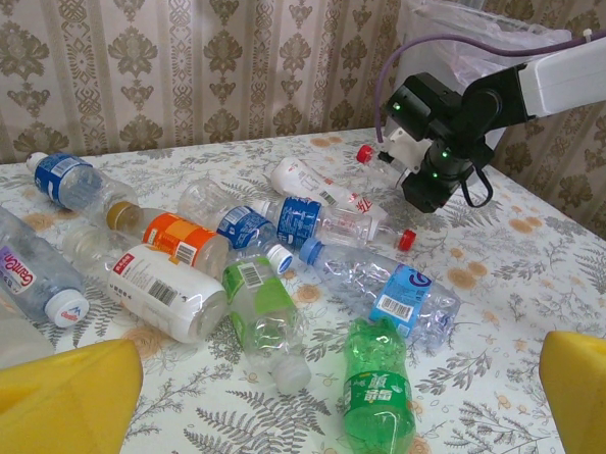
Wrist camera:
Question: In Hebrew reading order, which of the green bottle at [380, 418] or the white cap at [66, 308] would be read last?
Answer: the white cap

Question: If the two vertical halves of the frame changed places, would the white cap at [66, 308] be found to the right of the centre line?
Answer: yes

